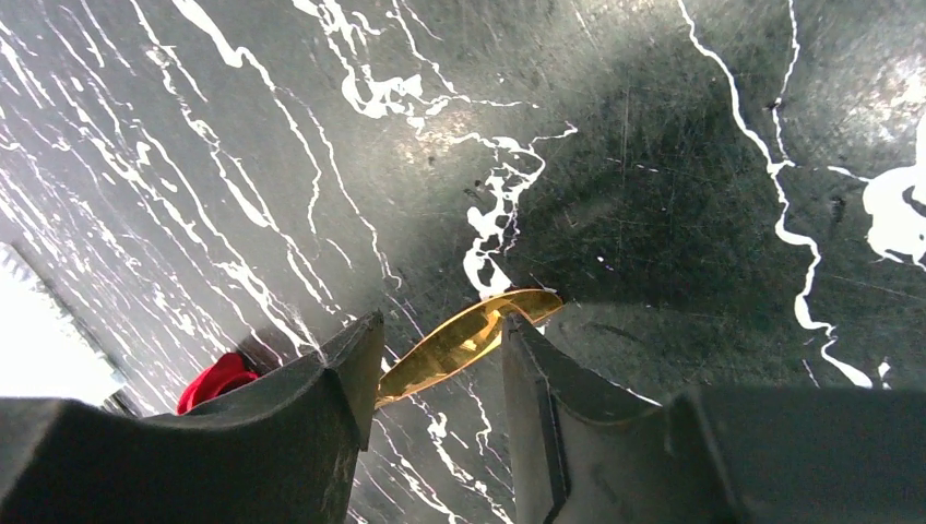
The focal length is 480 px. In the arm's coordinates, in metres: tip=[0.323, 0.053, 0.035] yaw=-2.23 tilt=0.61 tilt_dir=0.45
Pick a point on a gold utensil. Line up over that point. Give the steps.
Gold utensil: at (464, 338)
Going straight down, the gripper lands at: (477, 283)
Offset right in the image ≈ 0.002 m
Offset up in the image ≈ -0.016 m
Image right, in the arm's axes = (cos(yaw), sin(yaw)) = (cos(-2.23), sin(-2.23)) = (-0.612, -0.790)
Image up, in the arm's axes = (-sin(yaw), cos(yaw)) = (0.790, -0.612)
Move = offset right × image right + offset up × image up = 0.002 × (-0.612, -0.790) + (-0.016) × (0.790, -0.612) = (-0.014, 0.008) m
Goal = tip + move = (0.323, 0.053) + (-0.014, 0.008) = (0.309, 0.061) m
Length of the move = √((-0.014)² + 0.008²) = 0.016 m
Lined up before moving (within 0.02 m)? 0.016 < 0.02, so yes
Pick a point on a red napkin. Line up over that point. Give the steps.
Red napkin: at (226, 376)
Going straight down, the gripper lands at: (477, 283)
Offset right in the image ≈ -0.191 m
Offset up in the image ≈ -0.150 m
Image right, in the arm's axes = (cos(yaw), sin(yaw)) = (cos(-2.23), sin(-2.23)) = (-0.612, -0.790)
Image up, in the arm's axes = (-sin(yaw), cos(yaw)) = (0.790, -0.612)
Move = offset right × image right + offset up × image up = -0.191 × (-0.612, -0.790) + (-0.150) × (0.790, -0.612) = (-0.002, 0.243) m
Goal = tip + move = (0.323, 0.053) + (-0.002, 0.243) = (0.321, 0.296) m
Length of the move = √((-0.002)² + 0.243²) = 0.243 m
Lined up before moving (within 0.02 m)? 0.243 ≥ 0.02, so no
